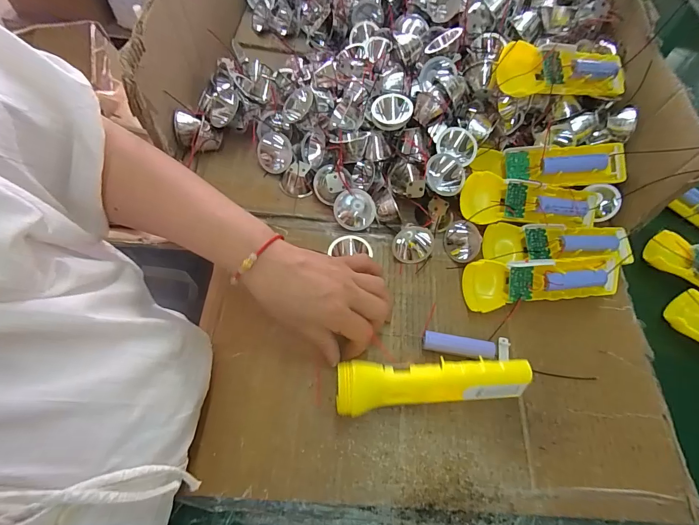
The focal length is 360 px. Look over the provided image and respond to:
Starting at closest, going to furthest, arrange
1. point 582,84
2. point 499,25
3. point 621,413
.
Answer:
1. point 621,413
2. point 582,84
3. point 499,25

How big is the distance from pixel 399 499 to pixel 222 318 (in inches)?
8.59

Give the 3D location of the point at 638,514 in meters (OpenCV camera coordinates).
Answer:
(0.222, 0.194, 0.259)

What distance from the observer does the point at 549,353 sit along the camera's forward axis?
329mm

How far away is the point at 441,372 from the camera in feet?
0.929

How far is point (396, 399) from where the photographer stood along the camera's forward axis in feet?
0.947

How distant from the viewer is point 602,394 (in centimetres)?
30.8

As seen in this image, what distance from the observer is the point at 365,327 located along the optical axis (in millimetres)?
299

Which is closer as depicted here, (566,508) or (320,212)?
(566,508)

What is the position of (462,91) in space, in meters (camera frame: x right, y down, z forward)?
(0.118, -0.176, 0.370)

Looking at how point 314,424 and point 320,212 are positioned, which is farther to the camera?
point 320,212

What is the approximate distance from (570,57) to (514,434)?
36.1 centimetres

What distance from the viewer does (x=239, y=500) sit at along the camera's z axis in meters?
0.278

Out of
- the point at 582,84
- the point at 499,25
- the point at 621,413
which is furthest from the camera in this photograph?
the point at 499,25

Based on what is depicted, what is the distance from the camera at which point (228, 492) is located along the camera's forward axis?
27.8 cm

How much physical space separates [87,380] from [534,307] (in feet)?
1.177

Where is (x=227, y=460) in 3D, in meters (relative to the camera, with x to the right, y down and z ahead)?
(-0.098, 0.159, 0.288)

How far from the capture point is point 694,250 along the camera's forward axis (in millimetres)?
366

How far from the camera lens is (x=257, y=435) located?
0.298 metres

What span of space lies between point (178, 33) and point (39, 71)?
190mm

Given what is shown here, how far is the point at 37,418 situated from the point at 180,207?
0.531 ft

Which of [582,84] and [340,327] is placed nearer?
[340,327]

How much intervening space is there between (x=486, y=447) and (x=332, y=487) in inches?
5.17
